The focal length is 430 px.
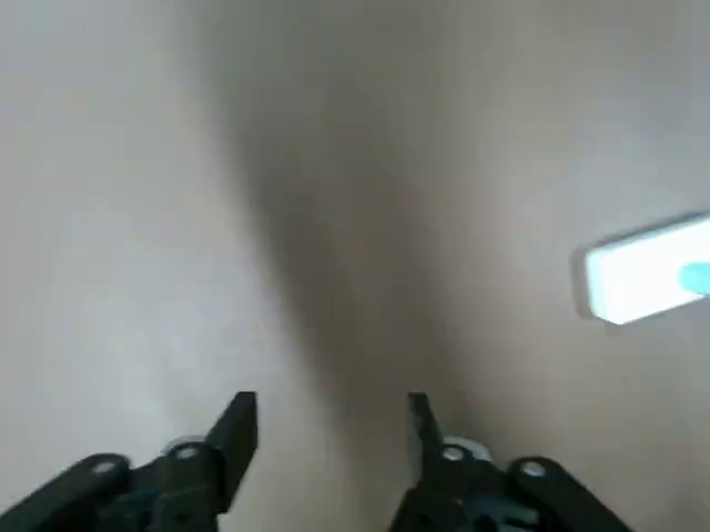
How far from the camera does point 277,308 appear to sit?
1.436 ft

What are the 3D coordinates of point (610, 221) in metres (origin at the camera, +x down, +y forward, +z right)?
(-0.060, 0.497, 0.295)

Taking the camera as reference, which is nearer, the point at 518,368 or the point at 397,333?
the point at 397,333

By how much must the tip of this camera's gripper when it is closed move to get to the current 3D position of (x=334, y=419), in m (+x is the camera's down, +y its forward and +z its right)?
(0.111, 0.315, -0.016)

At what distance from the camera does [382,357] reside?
1.543 ft

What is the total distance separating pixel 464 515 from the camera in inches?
2.98

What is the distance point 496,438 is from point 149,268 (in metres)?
0.432

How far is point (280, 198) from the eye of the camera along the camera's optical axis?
419 mm

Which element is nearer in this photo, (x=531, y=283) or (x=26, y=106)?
(x=26, y=106)

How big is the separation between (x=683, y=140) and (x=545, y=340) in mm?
283

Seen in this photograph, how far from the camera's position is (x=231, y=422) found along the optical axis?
0.406 ft

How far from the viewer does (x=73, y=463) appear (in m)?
0.425

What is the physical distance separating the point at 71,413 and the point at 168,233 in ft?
0.667

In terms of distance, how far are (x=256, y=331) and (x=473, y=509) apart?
36.9 cm

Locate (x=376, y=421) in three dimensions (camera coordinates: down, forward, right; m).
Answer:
(0.167, 0.481, 0.022)

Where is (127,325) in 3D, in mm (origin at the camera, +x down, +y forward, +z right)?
(51, 412, -222)

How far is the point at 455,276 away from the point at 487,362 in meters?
0.112

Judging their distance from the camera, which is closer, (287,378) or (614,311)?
(287,378)

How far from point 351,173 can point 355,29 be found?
0.441ft

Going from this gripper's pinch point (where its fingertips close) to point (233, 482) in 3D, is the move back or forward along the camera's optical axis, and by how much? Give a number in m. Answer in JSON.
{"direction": "back", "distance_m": 0.034}

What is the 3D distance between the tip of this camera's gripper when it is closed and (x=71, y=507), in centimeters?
8.5

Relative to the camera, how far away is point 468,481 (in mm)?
95

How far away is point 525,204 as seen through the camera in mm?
473

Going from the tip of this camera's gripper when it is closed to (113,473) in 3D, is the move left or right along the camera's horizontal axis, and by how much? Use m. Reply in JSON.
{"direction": "left", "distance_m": 0.048}

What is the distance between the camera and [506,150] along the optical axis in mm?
457
